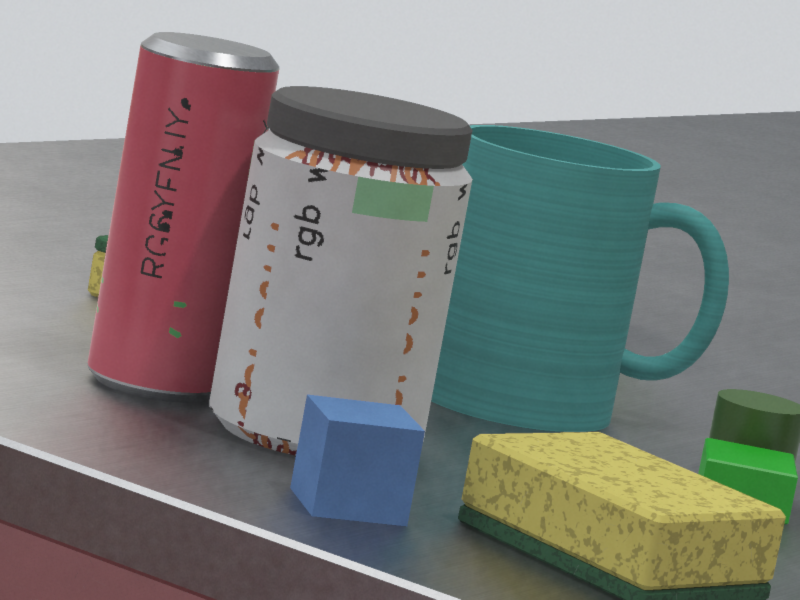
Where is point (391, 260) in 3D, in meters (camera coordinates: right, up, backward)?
(-0.003, 0.014, -1.203)

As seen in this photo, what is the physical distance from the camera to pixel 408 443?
3.753 feet

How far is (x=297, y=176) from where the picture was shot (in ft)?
3.94

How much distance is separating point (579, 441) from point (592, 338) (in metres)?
0.16

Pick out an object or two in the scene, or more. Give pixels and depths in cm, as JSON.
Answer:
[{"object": "jar", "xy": [341, 260], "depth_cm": 120.0}, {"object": "mug", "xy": [560, 280], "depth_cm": 132.3}]

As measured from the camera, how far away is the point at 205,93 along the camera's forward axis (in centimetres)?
124.0

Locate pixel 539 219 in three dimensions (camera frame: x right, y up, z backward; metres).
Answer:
(0.055, 0.032, -1.318)

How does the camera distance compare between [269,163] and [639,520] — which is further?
[269,163]

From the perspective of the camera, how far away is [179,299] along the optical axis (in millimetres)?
1255

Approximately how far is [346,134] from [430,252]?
5.4 cm

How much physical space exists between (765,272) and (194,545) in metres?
0.74

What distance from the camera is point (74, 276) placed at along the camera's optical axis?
1466 mm

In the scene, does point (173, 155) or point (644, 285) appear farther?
point (644, 285)

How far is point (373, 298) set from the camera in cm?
120.5

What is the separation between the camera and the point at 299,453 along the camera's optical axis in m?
1.17

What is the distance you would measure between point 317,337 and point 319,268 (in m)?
0.03

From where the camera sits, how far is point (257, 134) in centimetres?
125.6

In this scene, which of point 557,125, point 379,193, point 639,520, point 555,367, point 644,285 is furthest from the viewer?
point 557,125
